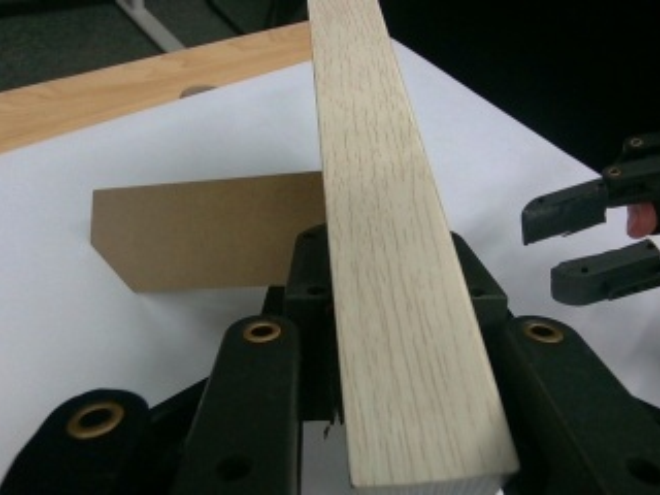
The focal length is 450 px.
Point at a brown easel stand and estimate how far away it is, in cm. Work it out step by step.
Pixel: (209, 242)
Edge pixels: (204, 182), (213, 287)
Size in pixels = √((213 − 204)² + (287 − 182)²) = 105 px
Physical size ≈ 5.8 cm
Depth = focal length × physical size / size in pixels = 450 × 5.8 / 105 = 24.9 cm
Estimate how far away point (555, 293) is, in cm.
19.2
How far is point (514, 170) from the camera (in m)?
0.427
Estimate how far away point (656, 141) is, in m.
0.212
